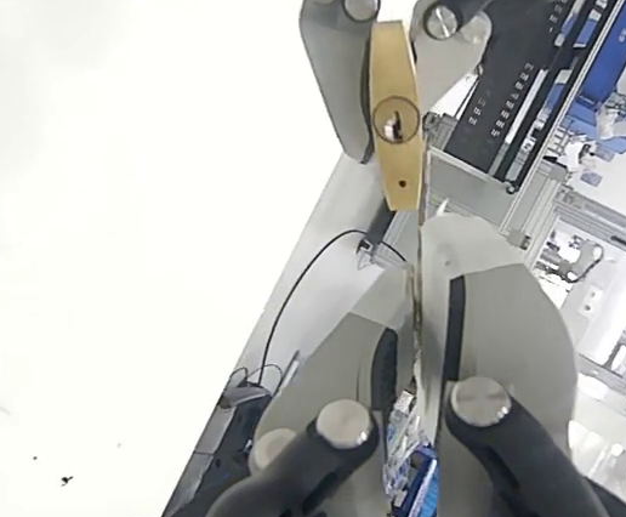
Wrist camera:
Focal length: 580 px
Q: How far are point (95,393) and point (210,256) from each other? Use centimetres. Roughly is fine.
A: 13 centimetres
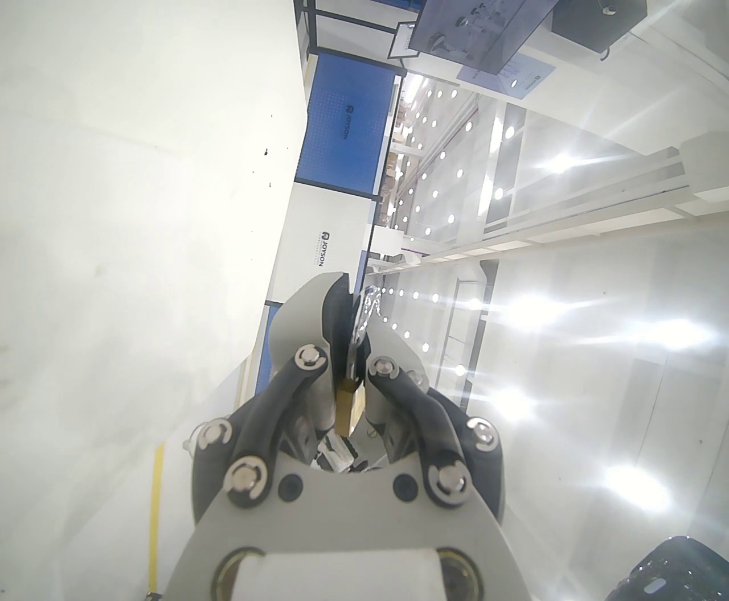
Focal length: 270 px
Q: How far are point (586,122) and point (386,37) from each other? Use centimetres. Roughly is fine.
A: 235 centimetres
